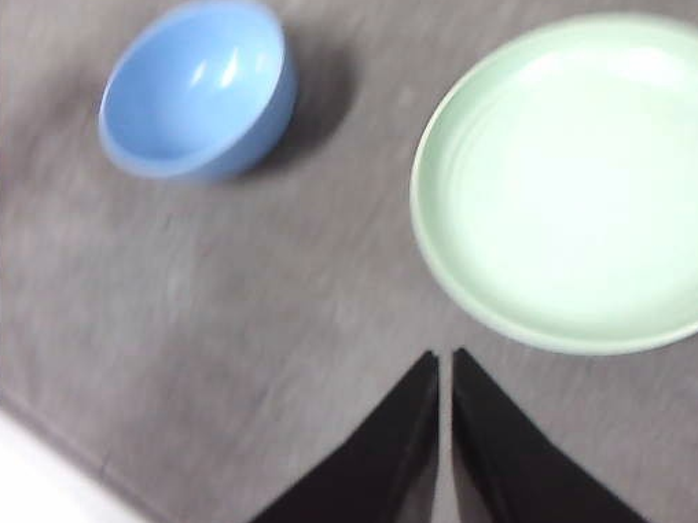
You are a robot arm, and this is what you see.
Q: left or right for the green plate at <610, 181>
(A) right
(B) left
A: (A) right
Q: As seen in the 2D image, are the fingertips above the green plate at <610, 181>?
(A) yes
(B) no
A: (B) no
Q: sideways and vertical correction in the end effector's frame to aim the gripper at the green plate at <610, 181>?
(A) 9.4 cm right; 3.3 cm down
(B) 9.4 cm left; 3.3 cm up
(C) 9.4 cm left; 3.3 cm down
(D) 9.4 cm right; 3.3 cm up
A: (A) 9.4 cm right; 3.3 cm down
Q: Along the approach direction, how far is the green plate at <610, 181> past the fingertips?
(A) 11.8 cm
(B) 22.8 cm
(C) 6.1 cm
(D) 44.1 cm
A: (B) 22.8 cm
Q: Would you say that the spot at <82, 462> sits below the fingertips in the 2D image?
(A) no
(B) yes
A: (B) yes
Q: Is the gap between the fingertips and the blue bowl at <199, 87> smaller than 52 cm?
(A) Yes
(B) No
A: (A) Yes
